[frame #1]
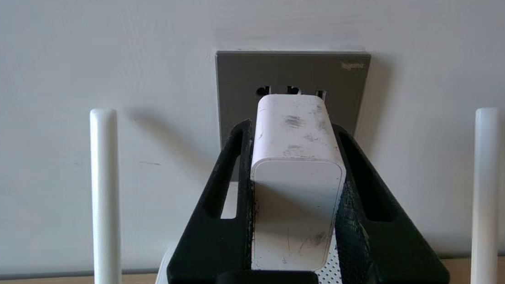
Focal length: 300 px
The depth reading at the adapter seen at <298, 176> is 4 inches.
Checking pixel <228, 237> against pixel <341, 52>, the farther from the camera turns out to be pixel <341, 52>.
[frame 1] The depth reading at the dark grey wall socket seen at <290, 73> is 7 inches.
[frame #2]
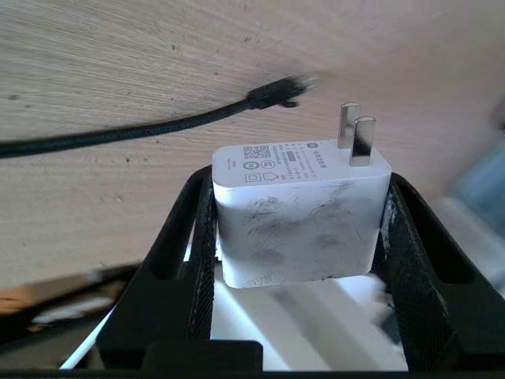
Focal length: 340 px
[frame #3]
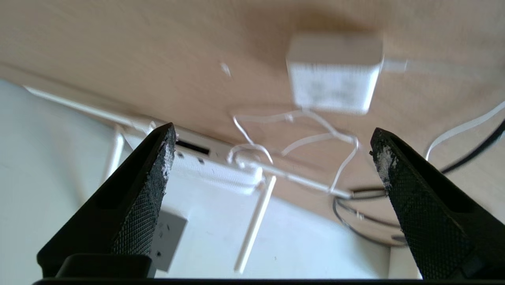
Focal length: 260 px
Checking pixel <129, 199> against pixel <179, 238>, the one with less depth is pixel <129, 199>.
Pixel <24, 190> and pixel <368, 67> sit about 19 inches from each other.
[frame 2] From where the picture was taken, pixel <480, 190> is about 29 inches away.
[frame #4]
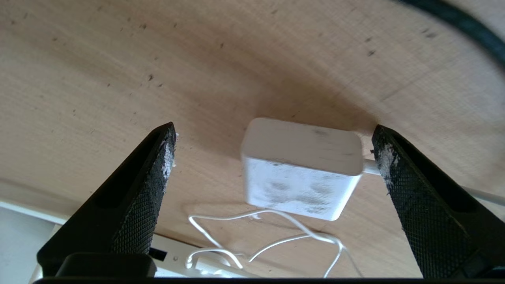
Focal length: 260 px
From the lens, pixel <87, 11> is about 4 inches away.
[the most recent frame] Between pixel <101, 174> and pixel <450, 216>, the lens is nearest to pixel <450, 216>.
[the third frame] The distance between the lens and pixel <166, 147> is 4 inches.
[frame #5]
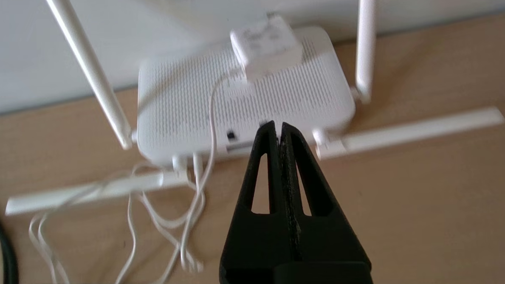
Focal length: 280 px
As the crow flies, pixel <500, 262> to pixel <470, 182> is 3 inches.
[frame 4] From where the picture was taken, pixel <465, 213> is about 3 inches away.
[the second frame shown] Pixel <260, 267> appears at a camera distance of 5 inches.
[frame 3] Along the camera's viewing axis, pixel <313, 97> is 6 inches out.
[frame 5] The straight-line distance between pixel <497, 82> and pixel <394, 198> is 7 inches.
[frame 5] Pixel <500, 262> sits 9 inches from the camera.
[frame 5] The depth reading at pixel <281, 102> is 11 inches.
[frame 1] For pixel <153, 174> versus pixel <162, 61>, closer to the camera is pixel <162, 61>.
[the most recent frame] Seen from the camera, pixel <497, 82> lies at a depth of 12 inches.
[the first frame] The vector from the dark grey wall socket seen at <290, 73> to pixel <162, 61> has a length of 3 inches.
